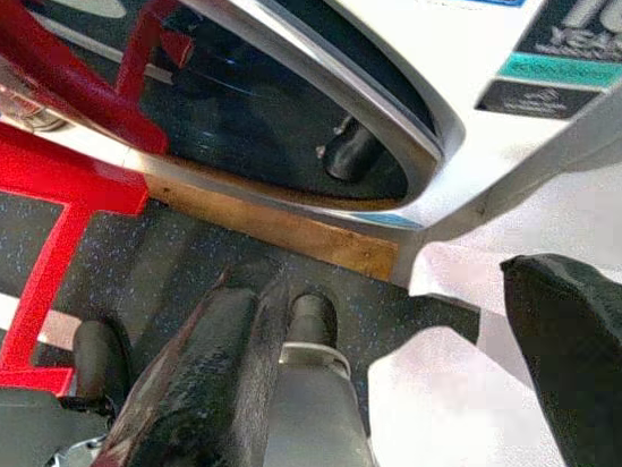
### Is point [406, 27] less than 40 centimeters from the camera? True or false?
True.

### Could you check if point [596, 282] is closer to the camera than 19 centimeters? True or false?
True.

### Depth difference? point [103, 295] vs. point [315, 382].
41.3 centimeters.

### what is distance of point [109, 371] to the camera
61.8 centimeters.

